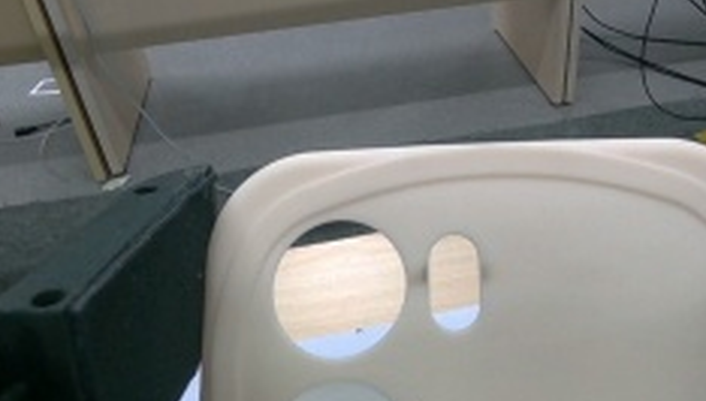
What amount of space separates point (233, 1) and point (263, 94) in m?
0.47

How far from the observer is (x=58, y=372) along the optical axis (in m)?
0.07

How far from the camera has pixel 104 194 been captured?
1639 millimetres

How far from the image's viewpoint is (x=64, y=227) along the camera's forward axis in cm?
155.1

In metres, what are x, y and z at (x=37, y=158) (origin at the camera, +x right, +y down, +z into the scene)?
(-0.809, -0.114, 1.790)

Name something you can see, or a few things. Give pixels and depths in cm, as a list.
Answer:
- cream phone case (496, 336): 8.8 cm

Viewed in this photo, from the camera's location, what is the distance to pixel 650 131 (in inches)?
61.50

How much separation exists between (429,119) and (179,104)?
29.31 inches

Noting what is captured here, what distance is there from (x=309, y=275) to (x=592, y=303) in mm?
336

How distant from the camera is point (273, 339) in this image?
0.301 feet

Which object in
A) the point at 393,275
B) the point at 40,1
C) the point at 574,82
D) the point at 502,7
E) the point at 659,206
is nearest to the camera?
the point at 659,206

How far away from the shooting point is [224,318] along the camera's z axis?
92 millimetres

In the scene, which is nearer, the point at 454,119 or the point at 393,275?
the point at 393,275

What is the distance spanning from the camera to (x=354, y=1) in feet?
5.03

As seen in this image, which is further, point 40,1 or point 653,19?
point 653,19

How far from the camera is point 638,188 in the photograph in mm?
84

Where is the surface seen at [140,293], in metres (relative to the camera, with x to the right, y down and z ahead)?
(-0.024, 0.010, 0.077)

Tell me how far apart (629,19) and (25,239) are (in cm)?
185.0
